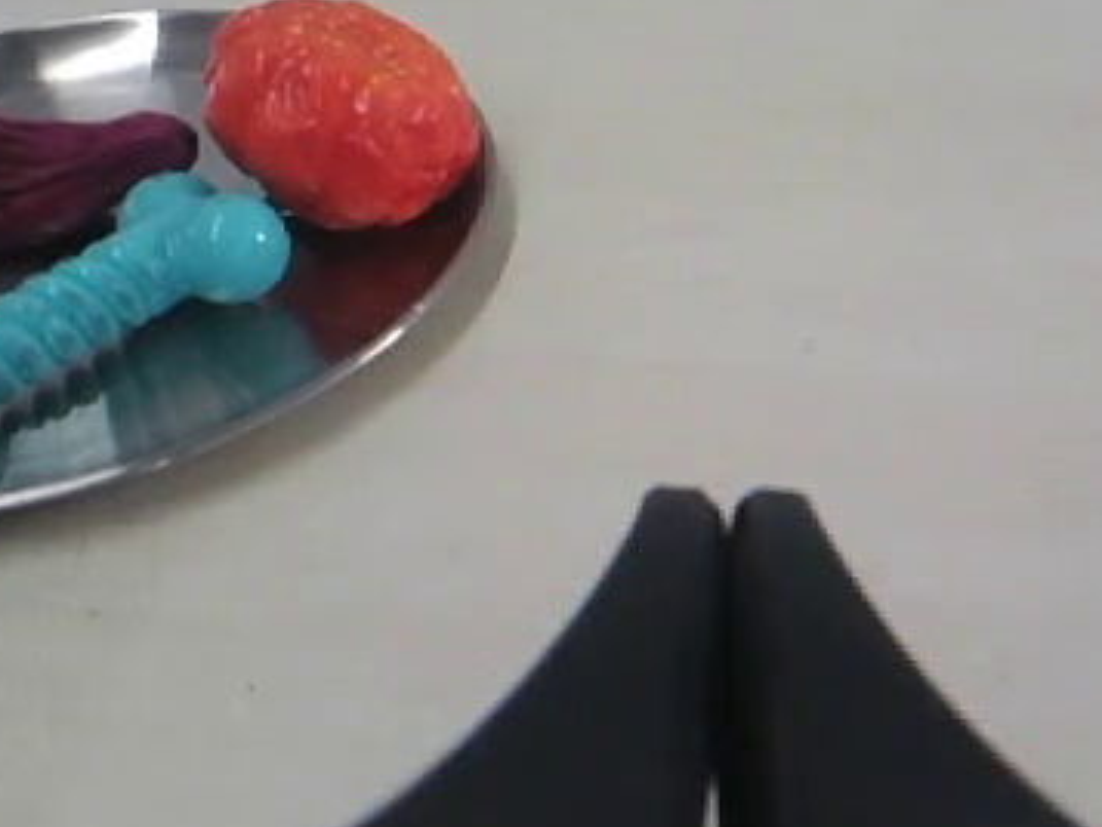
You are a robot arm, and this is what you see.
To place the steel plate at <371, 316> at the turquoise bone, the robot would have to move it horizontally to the left in the image.
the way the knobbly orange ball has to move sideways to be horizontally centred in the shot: right.
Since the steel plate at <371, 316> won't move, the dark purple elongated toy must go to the right in the image to meet it.
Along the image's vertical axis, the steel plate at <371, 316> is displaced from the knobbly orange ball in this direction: down.
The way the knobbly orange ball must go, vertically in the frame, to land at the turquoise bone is down.
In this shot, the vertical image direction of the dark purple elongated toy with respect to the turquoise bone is up.
